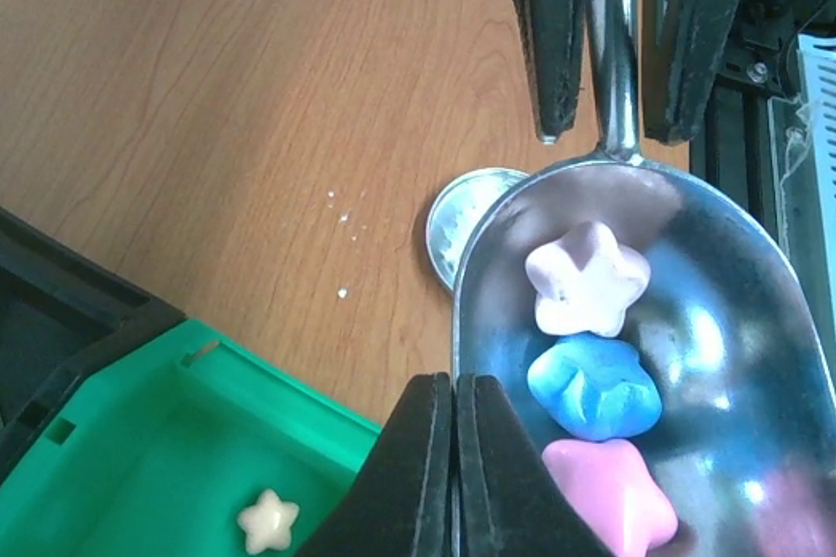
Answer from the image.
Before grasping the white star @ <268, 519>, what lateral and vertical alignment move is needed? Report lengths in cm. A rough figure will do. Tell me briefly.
Correction is 7 cm left and 15 cm down.
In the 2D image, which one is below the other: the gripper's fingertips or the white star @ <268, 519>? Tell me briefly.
The white star @ <268, 519> appears below the gripper's fingertips in the 2D image.
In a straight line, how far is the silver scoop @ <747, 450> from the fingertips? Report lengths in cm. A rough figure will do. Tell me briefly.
About 5 cm.
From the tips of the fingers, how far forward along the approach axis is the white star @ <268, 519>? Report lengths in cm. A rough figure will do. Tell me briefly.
Estimated 10 cm.
